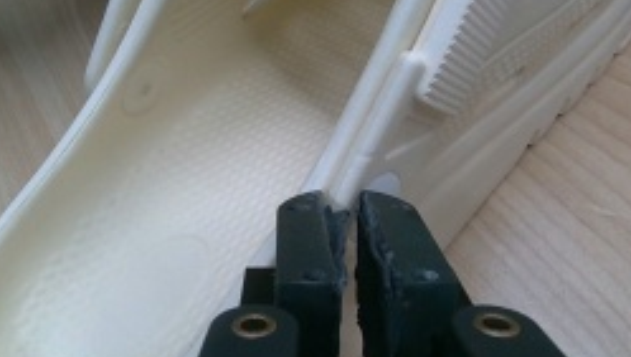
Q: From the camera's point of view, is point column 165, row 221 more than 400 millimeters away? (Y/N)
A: N
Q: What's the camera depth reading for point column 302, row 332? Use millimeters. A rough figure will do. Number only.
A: 74
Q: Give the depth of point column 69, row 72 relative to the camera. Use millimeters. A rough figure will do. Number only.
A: 247
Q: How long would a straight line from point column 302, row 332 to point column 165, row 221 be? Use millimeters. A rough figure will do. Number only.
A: 113
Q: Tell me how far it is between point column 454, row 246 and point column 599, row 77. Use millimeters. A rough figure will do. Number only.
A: 76
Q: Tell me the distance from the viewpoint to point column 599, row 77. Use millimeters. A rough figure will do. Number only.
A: 182
